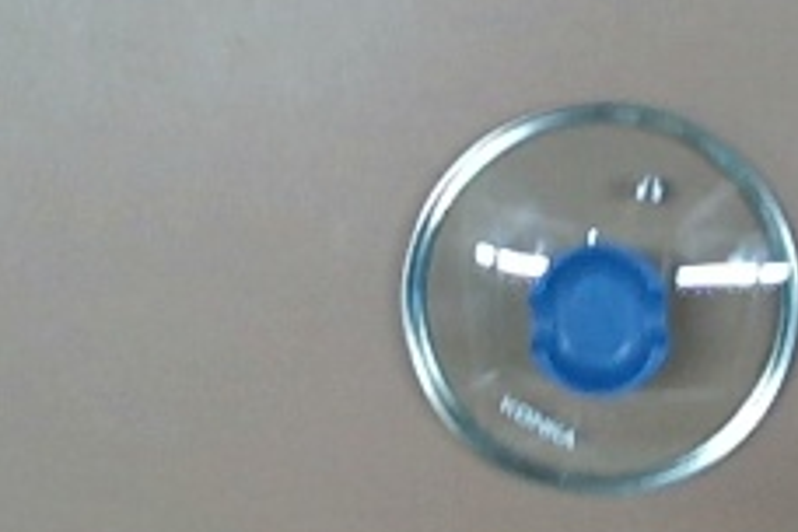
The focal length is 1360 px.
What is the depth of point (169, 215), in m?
0.600
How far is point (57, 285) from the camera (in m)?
0.607
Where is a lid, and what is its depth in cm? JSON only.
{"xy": [600, 302], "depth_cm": 53.9}
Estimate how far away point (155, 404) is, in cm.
61.3
